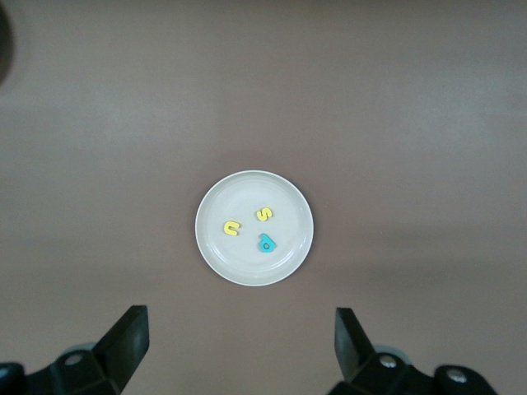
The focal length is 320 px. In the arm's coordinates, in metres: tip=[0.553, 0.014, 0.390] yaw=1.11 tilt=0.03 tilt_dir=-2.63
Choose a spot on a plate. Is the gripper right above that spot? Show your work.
Plate: at (253, 217)
Spot straight below the gripper: (263, 211)
Gap right in the image ≈ -0.018 m
Gap up in the image ≈ -0.010 m
Image right, in the arm's axes = (cos(yaw), sin(yaw)) = (cos(1.11), sin(1.11)) = (0.445, 0.896)
Image up, in the arm's axes = (-sin(yaw), cos(yaw)) = (-0.896, 0.445)
Move = gap right * image right + gap up * image up = -0.018 * (0.445, 0.896) + (-0.010) * (-0.896, 0.445) = (0.001, -0.021) m
Goal = tip + move = (0.553, 0.014) + (0.001, -0.021) = (0.554, -0.007) m
Distance to move = sqrt(0.001^2 + (-0.021)^2) = 0.021 m
Lined up (within 0.02 m)? 0.021 >= 0.02, so no
